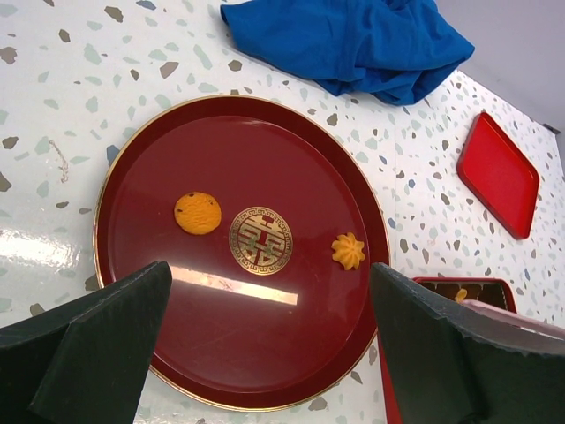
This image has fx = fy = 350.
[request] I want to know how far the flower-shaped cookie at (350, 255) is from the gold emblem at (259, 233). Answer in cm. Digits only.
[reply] 10.7
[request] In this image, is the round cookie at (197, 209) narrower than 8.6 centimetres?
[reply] Yes.
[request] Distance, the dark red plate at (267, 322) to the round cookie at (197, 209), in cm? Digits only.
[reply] 12.6
